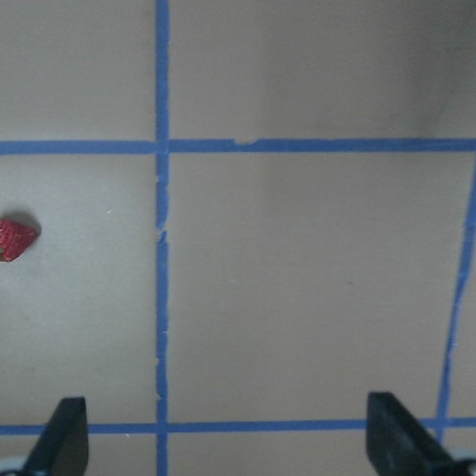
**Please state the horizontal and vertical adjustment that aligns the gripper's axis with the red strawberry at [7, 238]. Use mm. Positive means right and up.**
(-150, 39)

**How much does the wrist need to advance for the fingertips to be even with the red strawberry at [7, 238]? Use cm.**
18.8

